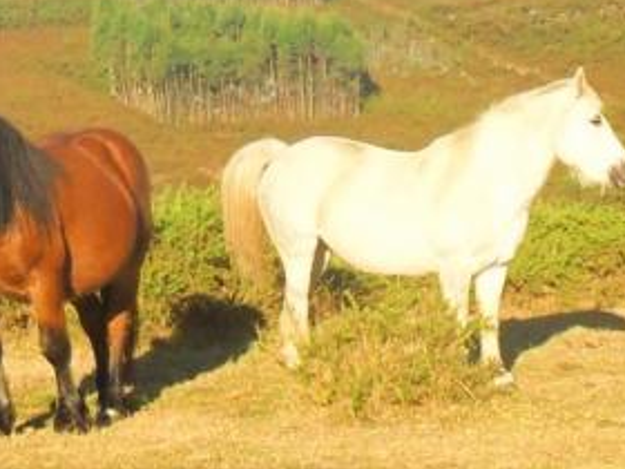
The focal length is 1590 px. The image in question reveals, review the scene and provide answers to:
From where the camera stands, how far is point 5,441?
8363 mm

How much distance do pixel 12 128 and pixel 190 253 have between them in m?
4.93

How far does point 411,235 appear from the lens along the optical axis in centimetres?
961

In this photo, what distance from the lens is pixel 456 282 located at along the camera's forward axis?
948 cm

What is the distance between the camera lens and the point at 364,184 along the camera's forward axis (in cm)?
988

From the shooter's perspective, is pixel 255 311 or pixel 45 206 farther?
pixel 255 311

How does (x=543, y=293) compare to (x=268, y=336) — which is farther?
(x=543, y=293)

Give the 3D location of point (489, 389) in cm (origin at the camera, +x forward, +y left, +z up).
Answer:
(908, -101, -88)

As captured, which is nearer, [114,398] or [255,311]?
[114,398]

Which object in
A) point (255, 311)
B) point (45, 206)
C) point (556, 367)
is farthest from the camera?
point (255, 311)

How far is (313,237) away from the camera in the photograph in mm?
10201

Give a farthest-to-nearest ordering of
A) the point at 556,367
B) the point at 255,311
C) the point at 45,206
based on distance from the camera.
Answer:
the point at 255,311 > the point at 556,367 > the point at 45,206

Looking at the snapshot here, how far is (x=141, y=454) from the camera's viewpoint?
7.95m

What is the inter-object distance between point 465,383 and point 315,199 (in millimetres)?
1760

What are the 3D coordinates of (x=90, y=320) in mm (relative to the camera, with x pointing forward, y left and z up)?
(9589, 1342, -519)

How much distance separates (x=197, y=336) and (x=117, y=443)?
4.34m

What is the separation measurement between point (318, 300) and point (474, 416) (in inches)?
160

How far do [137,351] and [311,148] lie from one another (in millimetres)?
2585

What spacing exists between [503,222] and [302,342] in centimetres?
139

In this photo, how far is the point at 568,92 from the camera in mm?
9581

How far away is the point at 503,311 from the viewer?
14.5 metres

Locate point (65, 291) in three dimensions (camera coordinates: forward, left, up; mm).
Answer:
(8557, 1331, -307)

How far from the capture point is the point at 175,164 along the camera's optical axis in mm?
65095
